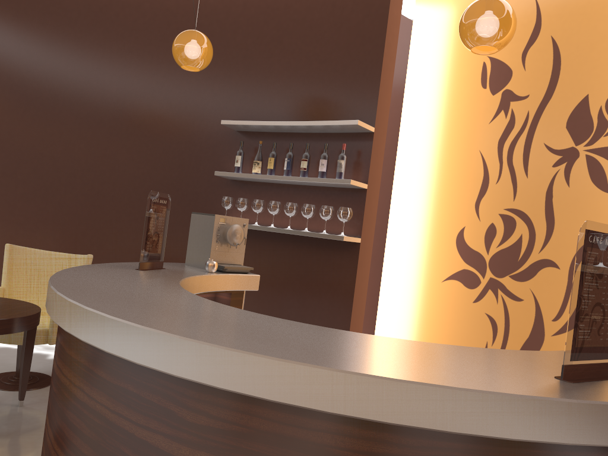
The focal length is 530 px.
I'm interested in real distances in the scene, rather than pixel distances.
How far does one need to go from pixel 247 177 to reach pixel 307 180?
0.58m

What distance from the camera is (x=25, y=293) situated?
4.30m

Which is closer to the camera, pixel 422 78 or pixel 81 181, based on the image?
pixel 422 78

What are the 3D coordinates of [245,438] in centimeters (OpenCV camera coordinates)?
(-14, 51, 126)

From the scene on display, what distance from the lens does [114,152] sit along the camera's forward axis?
5137 mm

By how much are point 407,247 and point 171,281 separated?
9.13 feet

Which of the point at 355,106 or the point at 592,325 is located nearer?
the point at 592,325

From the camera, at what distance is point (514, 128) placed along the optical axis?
409 centimetres

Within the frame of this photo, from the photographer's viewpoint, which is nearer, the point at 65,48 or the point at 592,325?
the point at 592,325

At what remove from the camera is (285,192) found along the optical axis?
451cm

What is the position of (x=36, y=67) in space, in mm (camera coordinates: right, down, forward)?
(-2679, -1608, 5273)

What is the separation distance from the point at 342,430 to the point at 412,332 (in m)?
3.51

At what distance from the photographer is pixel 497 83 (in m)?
4.23

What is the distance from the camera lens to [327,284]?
423 cm

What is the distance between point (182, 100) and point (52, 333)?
2.38m

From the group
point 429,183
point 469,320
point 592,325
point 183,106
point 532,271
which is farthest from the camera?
point 183,106

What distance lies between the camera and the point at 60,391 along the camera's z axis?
176 cm

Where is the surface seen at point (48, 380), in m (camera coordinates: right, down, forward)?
(-1.99, 1.19, 4.11)

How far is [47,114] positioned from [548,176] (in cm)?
463

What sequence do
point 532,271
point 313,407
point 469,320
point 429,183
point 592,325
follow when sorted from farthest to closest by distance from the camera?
1. point 429,183
2. point 469,320
3. point 532,271
4. point 592,325
5. point 313,407

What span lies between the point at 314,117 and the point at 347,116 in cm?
31

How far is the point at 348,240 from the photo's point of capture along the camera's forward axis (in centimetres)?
394

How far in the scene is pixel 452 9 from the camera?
461cm
